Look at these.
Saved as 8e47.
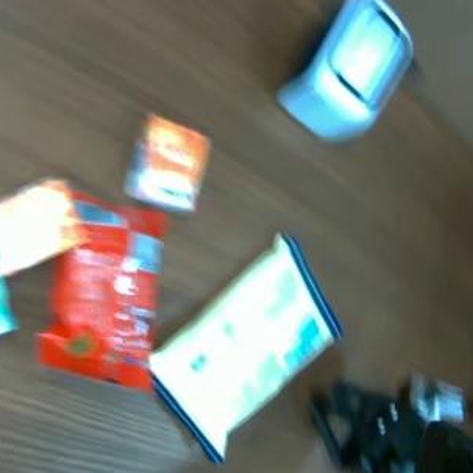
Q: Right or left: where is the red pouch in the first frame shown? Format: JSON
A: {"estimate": "left"}
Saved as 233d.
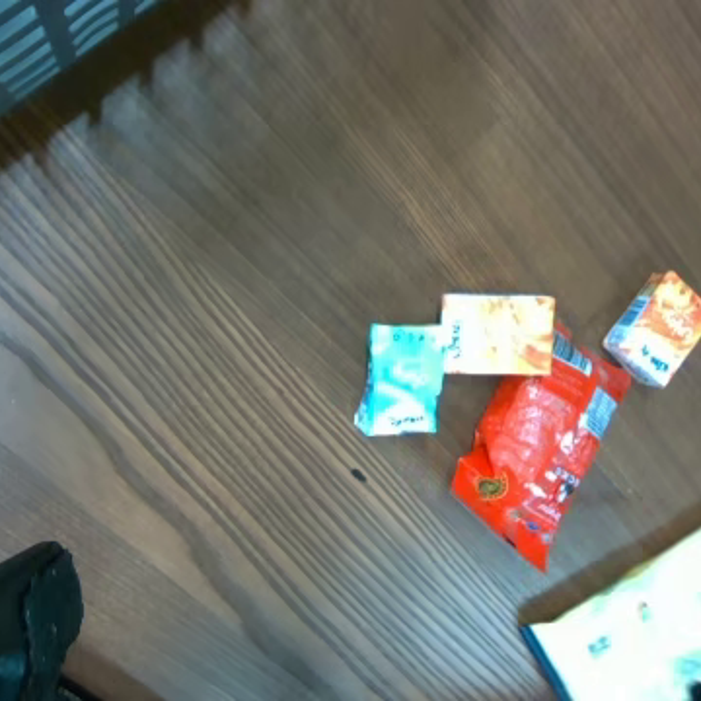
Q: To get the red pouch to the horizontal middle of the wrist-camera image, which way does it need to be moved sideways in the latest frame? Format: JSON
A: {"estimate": "left"}
